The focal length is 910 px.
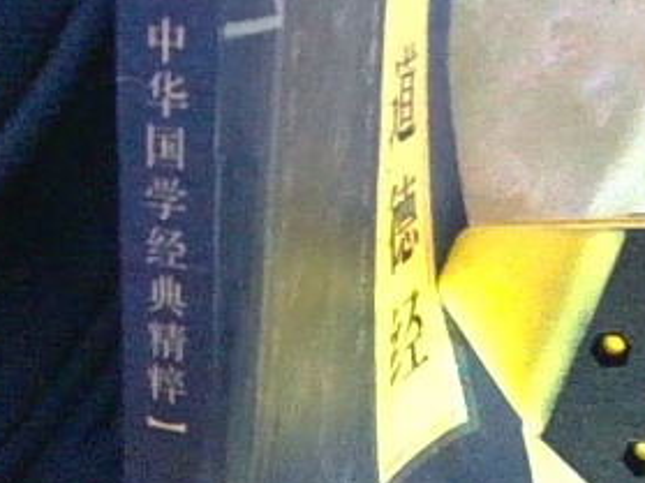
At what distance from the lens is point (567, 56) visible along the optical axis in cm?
20.7

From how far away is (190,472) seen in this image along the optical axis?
6.2cm

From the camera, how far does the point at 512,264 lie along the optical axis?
160 mm

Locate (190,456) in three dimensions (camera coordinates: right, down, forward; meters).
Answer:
(-0.009, 0.015, 0.062)

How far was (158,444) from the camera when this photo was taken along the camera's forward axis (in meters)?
0.062

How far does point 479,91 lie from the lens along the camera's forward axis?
19.4cm

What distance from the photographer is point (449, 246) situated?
17.6 cm

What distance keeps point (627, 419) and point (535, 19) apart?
94 millimetres

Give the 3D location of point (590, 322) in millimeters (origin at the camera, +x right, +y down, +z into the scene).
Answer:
(42, 13, 147)

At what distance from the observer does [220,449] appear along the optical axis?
6.2 cm

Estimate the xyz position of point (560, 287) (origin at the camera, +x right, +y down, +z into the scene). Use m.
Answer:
(0.037, 0.007, 0.149)

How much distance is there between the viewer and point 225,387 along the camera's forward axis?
0.062 m

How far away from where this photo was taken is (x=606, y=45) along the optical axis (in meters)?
0.214
